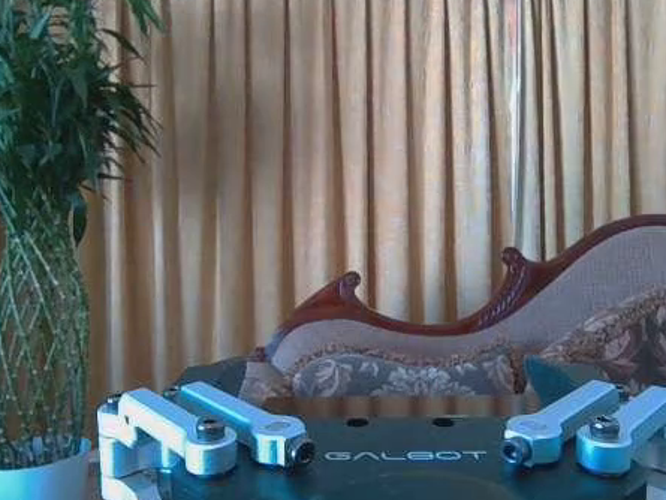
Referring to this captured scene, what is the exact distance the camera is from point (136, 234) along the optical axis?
262.3 cm

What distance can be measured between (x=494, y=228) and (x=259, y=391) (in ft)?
4.369

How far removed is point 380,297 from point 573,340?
3.159 ft

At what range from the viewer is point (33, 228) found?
1.916 meters

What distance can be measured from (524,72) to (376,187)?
81.8 cm

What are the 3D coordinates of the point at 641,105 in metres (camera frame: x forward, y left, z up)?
(2.526, -1.365, 0.639)

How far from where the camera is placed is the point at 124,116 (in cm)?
206.4

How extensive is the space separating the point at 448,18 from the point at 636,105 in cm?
92.0

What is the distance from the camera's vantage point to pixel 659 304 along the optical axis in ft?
5.713

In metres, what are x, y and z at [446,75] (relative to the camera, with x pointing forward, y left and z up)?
(2.537, -0.498, 0.763)

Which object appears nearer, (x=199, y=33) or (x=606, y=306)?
(x=606, y=306)

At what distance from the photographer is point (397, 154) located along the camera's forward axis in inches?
100.13

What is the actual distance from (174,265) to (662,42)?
2.367 meters

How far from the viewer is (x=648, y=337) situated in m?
1.725

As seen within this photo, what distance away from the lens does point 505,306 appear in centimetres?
203.2

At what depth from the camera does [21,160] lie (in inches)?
73.26

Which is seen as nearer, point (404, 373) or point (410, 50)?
point (404, 373)

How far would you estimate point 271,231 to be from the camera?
260.8cm

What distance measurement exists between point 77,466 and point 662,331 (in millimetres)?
1895

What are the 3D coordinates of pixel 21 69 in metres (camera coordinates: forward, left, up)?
(1.801, 0.943, 0.548)

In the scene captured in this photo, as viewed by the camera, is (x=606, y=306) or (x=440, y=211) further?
(x=440, y=211)
